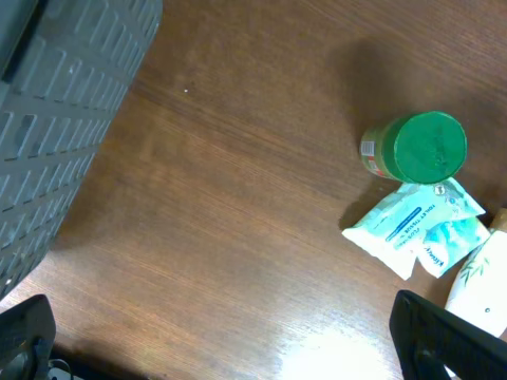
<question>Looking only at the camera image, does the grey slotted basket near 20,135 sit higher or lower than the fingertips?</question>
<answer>Higher.</answer>
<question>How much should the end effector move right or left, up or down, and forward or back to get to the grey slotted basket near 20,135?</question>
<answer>10.9 centimeters left, 1.9 centimeters up and 10.6 centimeters forward.</answer>
